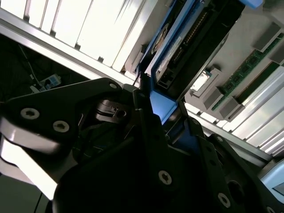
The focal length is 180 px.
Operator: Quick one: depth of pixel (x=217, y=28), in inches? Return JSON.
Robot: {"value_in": 4.4}
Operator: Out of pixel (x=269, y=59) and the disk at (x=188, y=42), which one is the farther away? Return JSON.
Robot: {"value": "pixel (x=269, y=59)"}
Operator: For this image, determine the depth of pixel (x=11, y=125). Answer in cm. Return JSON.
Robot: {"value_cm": 6.1}
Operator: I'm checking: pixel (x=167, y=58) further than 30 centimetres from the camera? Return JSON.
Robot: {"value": false}
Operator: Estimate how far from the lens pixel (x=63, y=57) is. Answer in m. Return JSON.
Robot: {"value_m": 0.279}
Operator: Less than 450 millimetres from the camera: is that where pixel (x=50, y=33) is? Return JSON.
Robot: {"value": true}
